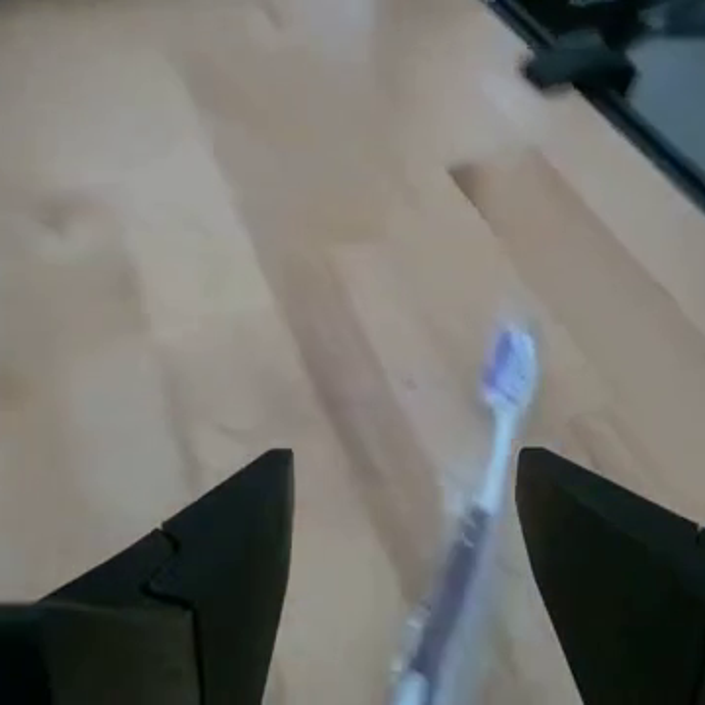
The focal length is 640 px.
1. Determine the vertical component, in the gripper camera image, of the toothbrush's offset from the gripper's pointing line. A rough figure will do.
down 6 cm
2. Along the approach direction, how far must the gripper still advance to reach the toothbrush? A rough figure will do.
5 cm
3. Determine if the toothbrush is positioned left of the end effector. True or false?
false
